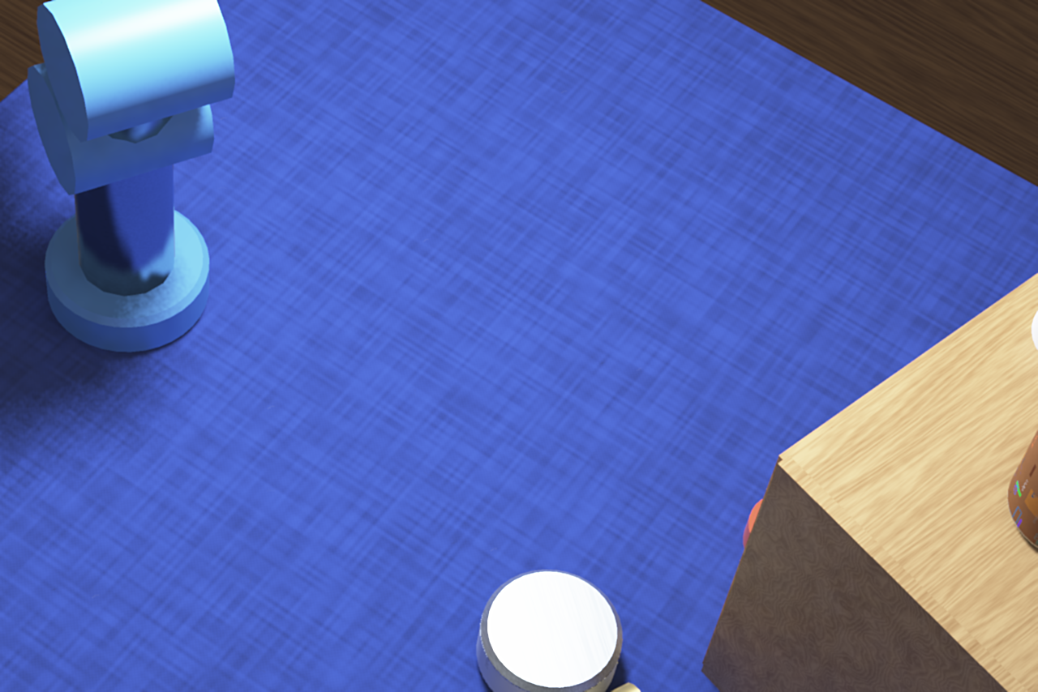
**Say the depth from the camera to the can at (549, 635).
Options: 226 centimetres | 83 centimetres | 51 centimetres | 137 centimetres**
137 centimetres

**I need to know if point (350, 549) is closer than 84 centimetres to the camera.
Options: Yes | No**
No

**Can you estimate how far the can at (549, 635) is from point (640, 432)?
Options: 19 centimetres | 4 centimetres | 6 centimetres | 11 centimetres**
19 centimetres

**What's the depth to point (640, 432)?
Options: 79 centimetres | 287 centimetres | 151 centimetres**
151 centimetres

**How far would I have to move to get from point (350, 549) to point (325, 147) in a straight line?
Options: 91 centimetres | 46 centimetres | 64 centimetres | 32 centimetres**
32 centimetres

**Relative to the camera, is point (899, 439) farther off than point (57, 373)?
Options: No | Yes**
No

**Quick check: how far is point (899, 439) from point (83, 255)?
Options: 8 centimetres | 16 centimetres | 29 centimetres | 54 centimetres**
54 centimetres

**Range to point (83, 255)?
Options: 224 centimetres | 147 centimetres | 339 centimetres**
147 centimetres

